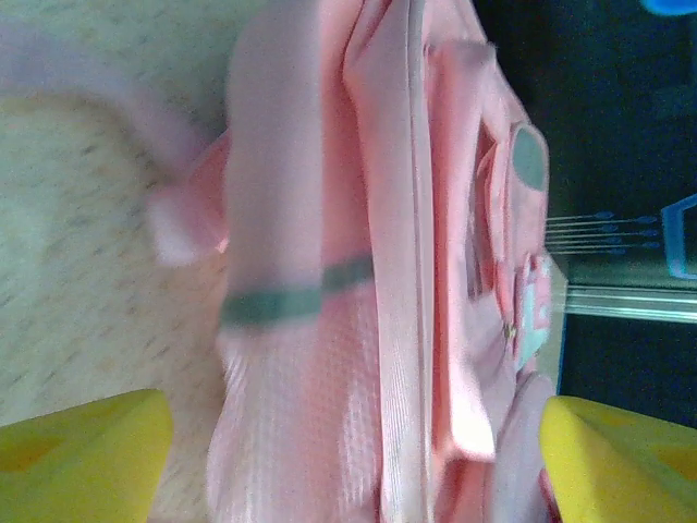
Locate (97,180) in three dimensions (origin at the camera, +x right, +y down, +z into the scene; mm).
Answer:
(-89, -29, 149)

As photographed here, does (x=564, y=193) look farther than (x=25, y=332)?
Yes

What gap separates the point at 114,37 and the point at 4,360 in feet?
0.382

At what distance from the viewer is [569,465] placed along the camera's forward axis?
0.082 m

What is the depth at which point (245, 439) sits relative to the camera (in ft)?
0.346

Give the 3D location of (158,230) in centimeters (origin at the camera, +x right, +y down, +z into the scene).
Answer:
(-7.5, -1.2, 16.7)

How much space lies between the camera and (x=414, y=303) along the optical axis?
0.120 meters

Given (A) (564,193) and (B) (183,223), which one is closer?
(B) (183,223)

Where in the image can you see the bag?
(327, 326)

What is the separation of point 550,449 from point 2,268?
0.159 m

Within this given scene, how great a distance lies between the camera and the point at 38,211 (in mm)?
136

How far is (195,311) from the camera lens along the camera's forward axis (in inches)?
7.08

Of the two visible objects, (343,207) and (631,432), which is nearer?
(631,432)

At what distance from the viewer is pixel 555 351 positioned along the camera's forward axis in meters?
0.646

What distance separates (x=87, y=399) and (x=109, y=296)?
3.6 centimetres

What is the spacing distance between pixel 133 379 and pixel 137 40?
0.422 feet

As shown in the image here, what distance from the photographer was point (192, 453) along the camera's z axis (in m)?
0.179

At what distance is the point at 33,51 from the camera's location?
0.134 metres
